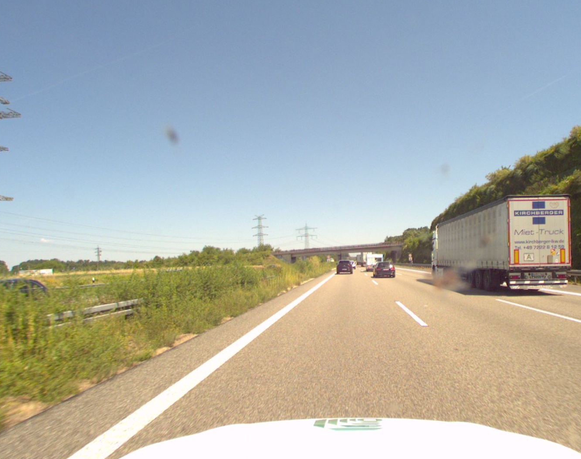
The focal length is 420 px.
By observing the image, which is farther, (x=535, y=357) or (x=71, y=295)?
(x=71, y=295)

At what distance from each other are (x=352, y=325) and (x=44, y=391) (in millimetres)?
6350

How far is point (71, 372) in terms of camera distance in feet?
18.4

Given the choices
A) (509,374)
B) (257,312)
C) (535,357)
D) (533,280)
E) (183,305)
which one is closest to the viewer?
(509,374)

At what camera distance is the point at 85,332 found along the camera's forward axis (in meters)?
6.49

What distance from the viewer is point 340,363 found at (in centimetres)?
612

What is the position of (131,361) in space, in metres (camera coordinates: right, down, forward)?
(-2.36, 1.99, 6.63)

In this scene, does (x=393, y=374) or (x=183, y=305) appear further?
(x=183, y=305)

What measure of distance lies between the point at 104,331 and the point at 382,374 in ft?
15.1

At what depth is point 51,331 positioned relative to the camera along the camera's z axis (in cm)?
655

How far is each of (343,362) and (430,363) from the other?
4.18 feet

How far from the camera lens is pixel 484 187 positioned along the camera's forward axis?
66.3 meters

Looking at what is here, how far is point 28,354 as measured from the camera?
5667mm

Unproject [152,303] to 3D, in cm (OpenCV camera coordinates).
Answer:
(-314, 173, 1025)

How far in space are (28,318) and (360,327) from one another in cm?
610

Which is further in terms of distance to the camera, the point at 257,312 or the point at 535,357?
the point at 257,312

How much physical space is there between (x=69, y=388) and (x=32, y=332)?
4.54 ft

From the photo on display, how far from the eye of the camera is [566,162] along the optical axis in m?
40.6

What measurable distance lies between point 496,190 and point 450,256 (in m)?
42.4

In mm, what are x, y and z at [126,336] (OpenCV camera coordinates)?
(-2971, 1988, 8137)

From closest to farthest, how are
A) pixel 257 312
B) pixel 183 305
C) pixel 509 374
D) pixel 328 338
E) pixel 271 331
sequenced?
pixel 509 374, pixel 328 338, pixel 271 331, pixel 183 305, pixel 257 312

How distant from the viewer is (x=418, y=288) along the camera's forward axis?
21062 millimetres

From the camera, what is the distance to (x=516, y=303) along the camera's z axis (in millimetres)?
12918
